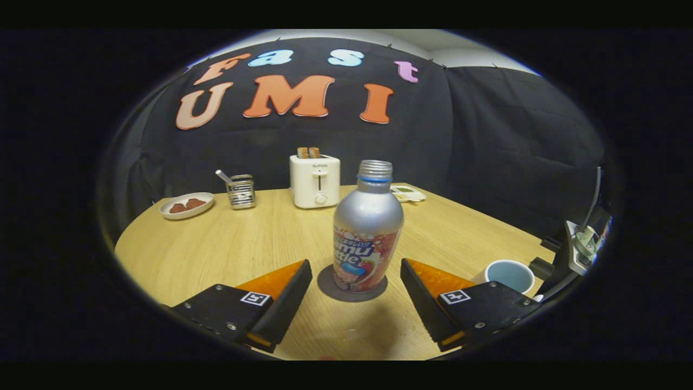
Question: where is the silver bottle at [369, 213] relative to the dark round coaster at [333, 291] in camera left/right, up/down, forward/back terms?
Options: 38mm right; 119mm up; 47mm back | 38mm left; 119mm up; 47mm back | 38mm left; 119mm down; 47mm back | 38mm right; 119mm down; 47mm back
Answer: 38mm right; 119mm up; 47mm back

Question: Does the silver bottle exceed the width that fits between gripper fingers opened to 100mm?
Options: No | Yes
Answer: No

